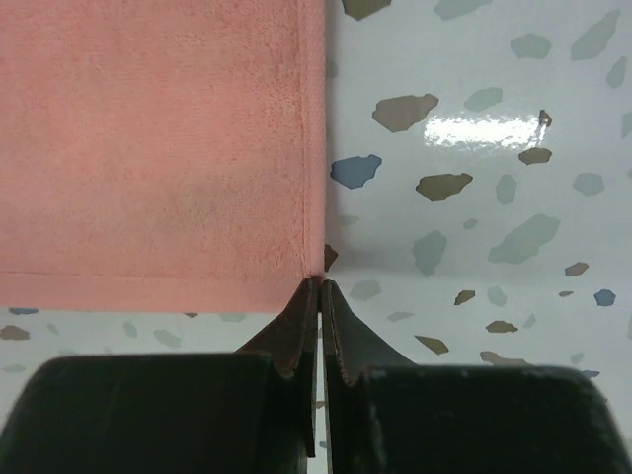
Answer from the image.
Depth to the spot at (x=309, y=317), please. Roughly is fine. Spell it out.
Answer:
Ten centimetres
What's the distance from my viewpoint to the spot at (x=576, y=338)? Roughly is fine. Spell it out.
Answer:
Seventeen centimetres
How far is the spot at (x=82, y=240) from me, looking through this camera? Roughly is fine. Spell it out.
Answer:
Sixteen centimetres
